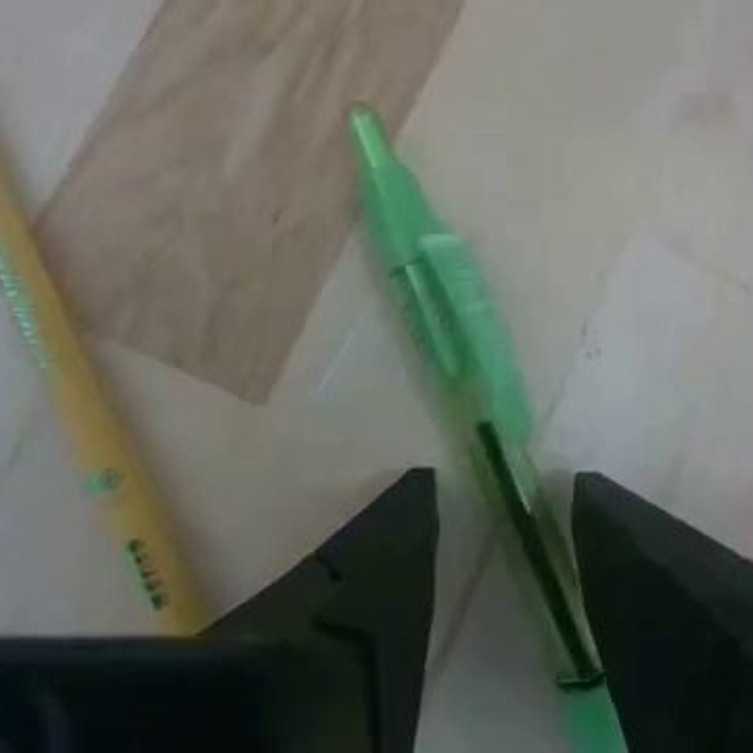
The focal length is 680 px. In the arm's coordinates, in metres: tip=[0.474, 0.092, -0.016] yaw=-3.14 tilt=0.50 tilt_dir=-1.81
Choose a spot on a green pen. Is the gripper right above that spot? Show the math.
Green pen: pixel (450, 333)
Going straight down, the gripper lands at: (505, 496)
Error right in the picture ~ -0.010 m
Error up in the picture ~ 0.024 m
Picture right, in the arm's axes = (cos(yaw), sin(yaw)) = (cos(-3.14), sin(-3.14)) = (-1.000, -0.002)
Picture up, in the arm's axes = (-sin(yaw), cos(yaw)) = (0.002, -1.000)
Move = error right * picture right + error up * picture up = -0.010 * (-1.000, -0.002) + 0.024 * (0.002, -1.000) = (0.010, -0.024) m
Target = tip + move = (0.474, 0.092) + (0.010, -0.024) = (0.484, 0.068) m
Distance to move = sqrt(0.010**2 + (-0.024)**2) = 0.026 m
Lined up (within 0.02 m)? 0.026 >= 0.02, so no
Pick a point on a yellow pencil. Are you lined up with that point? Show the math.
Yellow pencil: pixel (19, 314)
Going straight down, the gripper lands at: (505, 496)
Error right in the picture ~ -0.072 m
Error up in the picture ~ 0.026 m
Picture right, in the arm's axes = (cos(yaw), sin(yaw)) = (cos(-3.14), sin(-3.14)) = (-1.000, -0.002)
Picture up, in the arm's axes = (-sin(yaw), cos(yaw)) = (0.002, -1.000)
Move = error right * picture right + error up * picture up = -0.072 * (-1.000, -0.002) + 0.026 * (0.002, -1.000) = (0.072, -0.026) m
Target = tip + move = (0.474, 0.092) + (0.072, -0.026) = (0.546, 0.066) m
Distance to move = sqrt(0.072**2 + (-0.026)**2) = 0.077 m
Lined up (within 0.02 m)? 0.077 >= 0.02, so no
